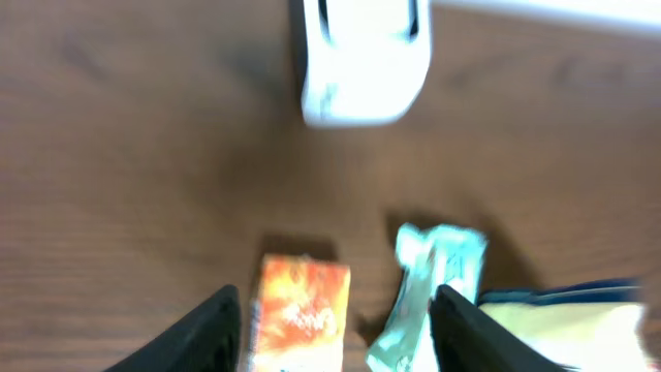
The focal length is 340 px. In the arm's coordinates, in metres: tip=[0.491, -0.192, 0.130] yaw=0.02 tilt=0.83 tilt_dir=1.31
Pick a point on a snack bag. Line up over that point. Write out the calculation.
Snack bag: at (302, 303)
Spot straight below the gripper: (277, 302)
Offset right in the picture ≈ 0.014 m
Offset up in the picture ≈ 0.000 m
Picture right, in the arm's axes = (cos(yaw), sin(yaw)) = (cos(0.02), sin(0.02)) = (1.000, 0.020)
Picture up, in the arm's axes = (-sin(yaw), cos(yaw)) = (-0.020, 1.000)
Move = offset right × picture right + offset up × picture up = 0.014 × (1.000, 0.020) + 0.000 × (-0.020, 1.000) = (0.014, 0.000) m
Target = tip + move = (0.491, -0.192) + (0.014, 0.000) = (0.505, -0.192) m
Distance to move = √(0.014² + 0.000²) = 0.014 m
Lined up before moving (within 0.02 m)? 0.014 < 0.02, so yes
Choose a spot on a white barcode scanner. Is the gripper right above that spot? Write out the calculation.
White barcode scanner: at (362, 39)
Spot straight below the gripper: (277, 302)
Offset right in the picture ≈ 0.037 m
Offset up in the picture ≈ 0.156 m
Picture right, in the arm's axes = (cos(yaw), sin(yaw)) = (cos(0.02), sin(0.02)) = (1.000, 0.020)
Picture up, in the arm's axes = (-sin(yaw), cos(yaw)) = (-0.020, 1.000)
Move = offset right × picture right + offset up × picture up = 0.037 × (1.000, 0.020) + 0.156 × (-0.020, 1.000) = (0.034, 0.157) m
Target = tip + move = (0.491, -0.192) + (0.034, 0.157) = (0.525, -0.035) m
Distance to move = √(0.034² + 0.157²) = 0.161 m
Lined up (within 0.02 m)? 0.161 ≥ 0.02, so no
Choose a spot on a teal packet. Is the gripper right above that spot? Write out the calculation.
Teal packet: at (439, 253)
Spot straight below the gripper: (277, 302)
Offset right in the picture ≈ 0.103 m
Offset up in the picture ≈ 0.031 m
Picture right, in the arm's axes = (cos(yaw), sin(yaw)) = (cos(0.02), sin(0.02)) = (1.000, 0.020)
Picture up, in the arm's axes = (-sin(yaw), cos(yaw)) = (-0.020, 1.000)
Move = offset right × picture right + offset up × picture up = 0.103 × (1.000, 0.020) + 0.031 × (-0.020, 1.000) = (0.102, 0.033) m
Target = tip + move = (0.491, -0.192) + (0.102, 0.033) = (0.593, -0.159) m
Distance to move = √(0.102² + 0.033²) = 0.107 m
Lined up (within 0.02 m)? 0.107 ≥ 0.02, so no
